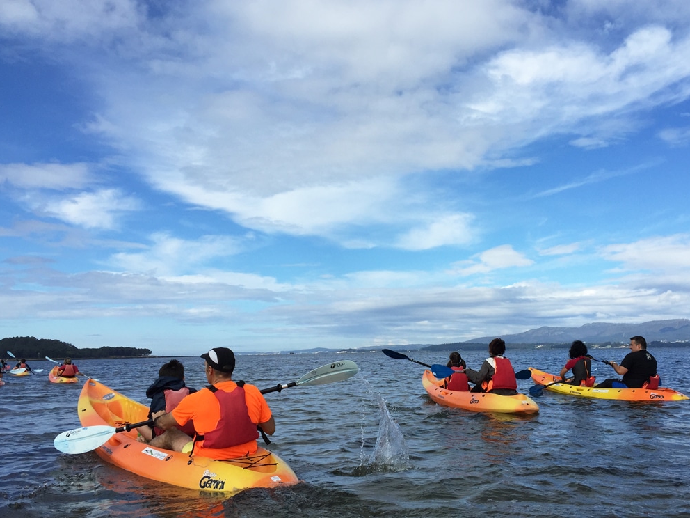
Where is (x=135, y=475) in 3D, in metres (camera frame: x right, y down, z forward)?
(-2.93, 3.05, 6.82)

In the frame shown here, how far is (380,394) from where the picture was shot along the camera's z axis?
1760cm

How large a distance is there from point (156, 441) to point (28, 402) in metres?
12.8

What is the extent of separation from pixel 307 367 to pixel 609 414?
3840 centimetres

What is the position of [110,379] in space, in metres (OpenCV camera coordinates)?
(-15.64, 8.03, 32.37)

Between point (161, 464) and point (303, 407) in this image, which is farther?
point (303, 407)

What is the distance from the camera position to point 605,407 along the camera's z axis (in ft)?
41.8

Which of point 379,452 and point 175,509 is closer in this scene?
point 175,509

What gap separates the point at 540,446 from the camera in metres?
8.30

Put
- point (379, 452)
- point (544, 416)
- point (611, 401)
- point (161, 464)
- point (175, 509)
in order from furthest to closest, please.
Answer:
point (611, 401)
point (544, 416)
point (379, 452)
point (161, 464)
point (175, 509)

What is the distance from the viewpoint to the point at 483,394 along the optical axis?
1218 cm

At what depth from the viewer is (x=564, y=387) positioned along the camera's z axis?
15.5m

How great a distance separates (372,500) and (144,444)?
360 centimetres

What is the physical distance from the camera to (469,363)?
55102 millimetres

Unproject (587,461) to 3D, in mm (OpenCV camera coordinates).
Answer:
(3569, 2993, 7194)

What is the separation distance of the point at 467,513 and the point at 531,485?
141 cm

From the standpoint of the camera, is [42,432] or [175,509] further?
[42,432]

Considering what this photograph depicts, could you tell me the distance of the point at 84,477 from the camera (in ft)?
23.4

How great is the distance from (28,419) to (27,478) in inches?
259

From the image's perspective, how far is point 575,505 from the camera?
5301 mm

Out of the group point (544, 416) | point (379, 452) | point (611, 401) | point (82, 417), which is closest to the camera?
point (379, 452)

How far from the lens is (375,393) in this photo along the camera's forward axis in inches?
706

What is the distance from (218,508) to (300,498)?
89 centimetres
